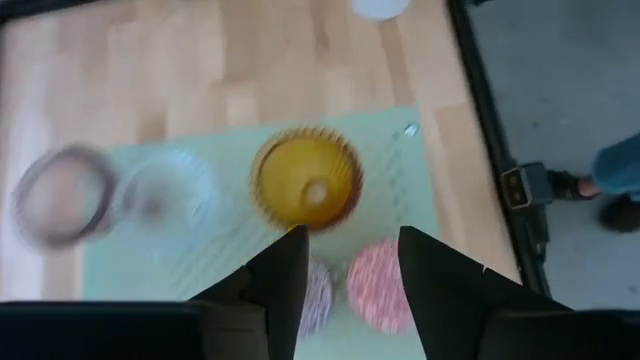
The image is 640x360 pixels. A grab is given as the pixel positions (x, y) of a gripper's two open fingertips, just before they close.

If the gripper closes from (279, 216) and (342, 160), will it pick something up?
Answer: No

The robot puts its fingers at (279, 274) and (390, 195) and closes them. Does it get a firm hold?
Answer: No

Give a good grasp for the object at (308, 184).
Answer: [[255, 220], [366, 155]]

